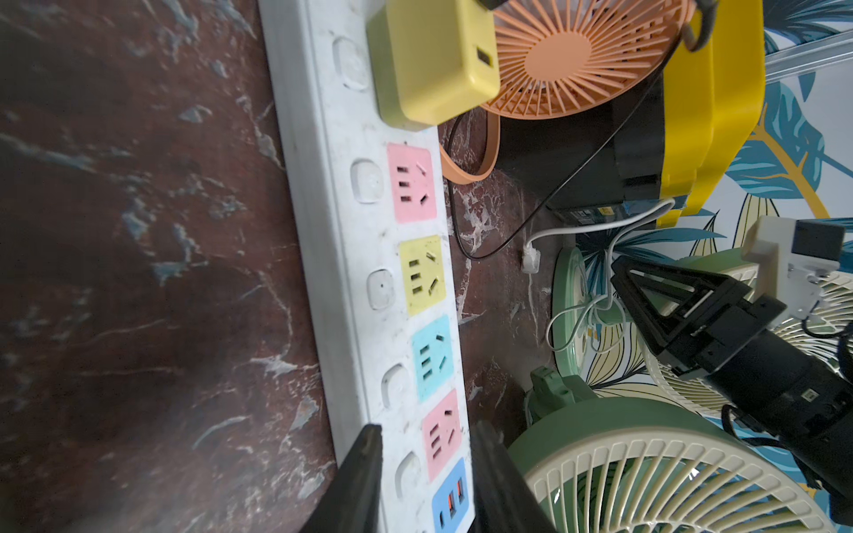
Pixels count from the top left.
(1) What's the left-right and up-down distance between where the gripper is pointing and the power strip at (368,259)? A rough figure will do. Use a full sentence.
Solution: Getting the TCP in line with the power strip at (368,259) takes 23 mm left and 35 mm up.
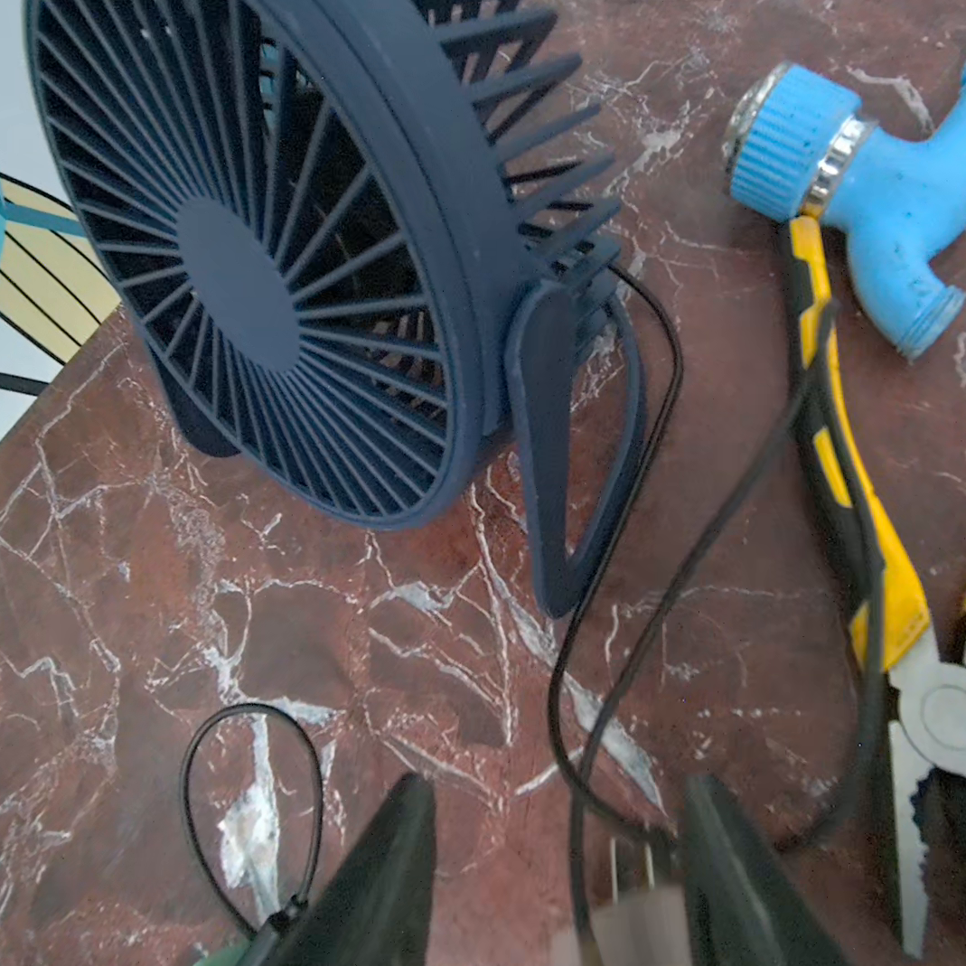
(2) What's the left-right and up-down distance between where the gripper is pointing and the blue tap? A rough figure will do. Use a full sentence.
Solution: Getting the TCP in line with the blue tap takes 93 mm right and 80 mm up.
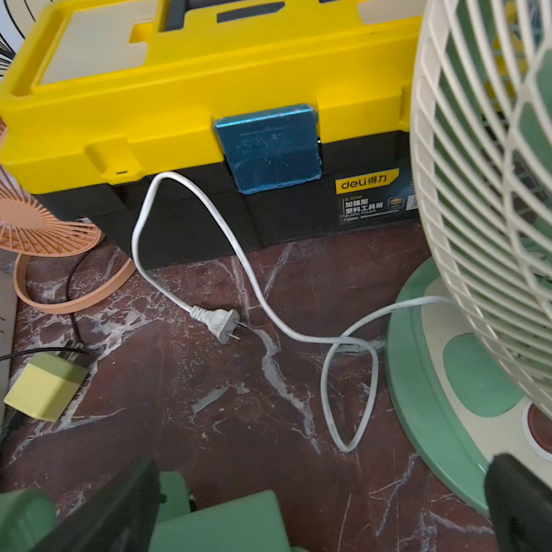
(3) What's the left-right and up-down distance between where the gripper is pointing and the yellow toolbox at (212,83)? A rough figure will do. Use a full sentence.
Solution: Getting the TCP in line with the yellow toolbox takes 68 mm left and 94 mm up.
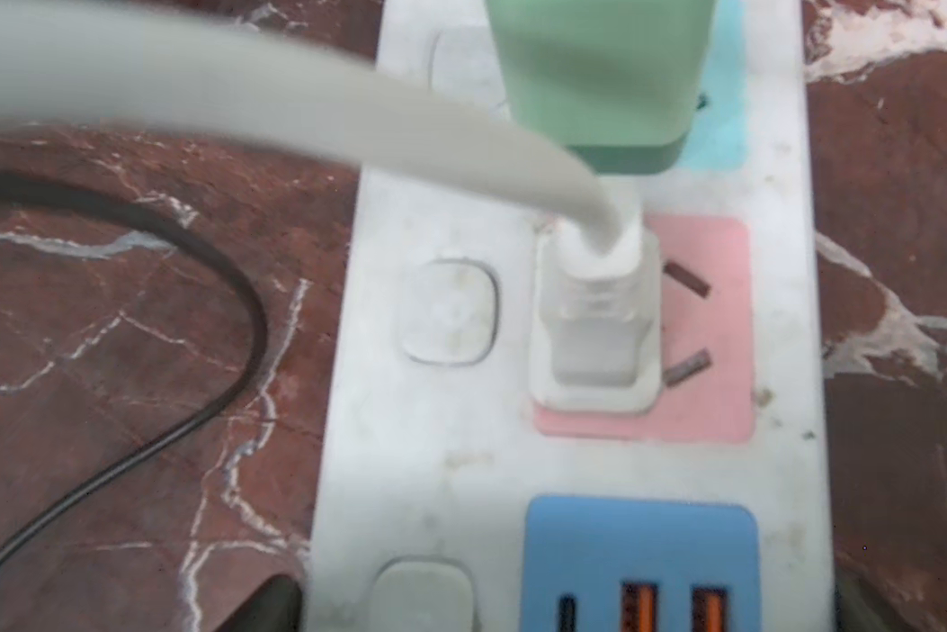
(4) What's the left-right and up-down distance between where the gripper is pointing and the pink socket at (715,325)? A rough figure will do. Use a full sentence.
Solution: Getting the TCP in line with the pink socket at (715,325) takes 23 mm right and 38 mm up.
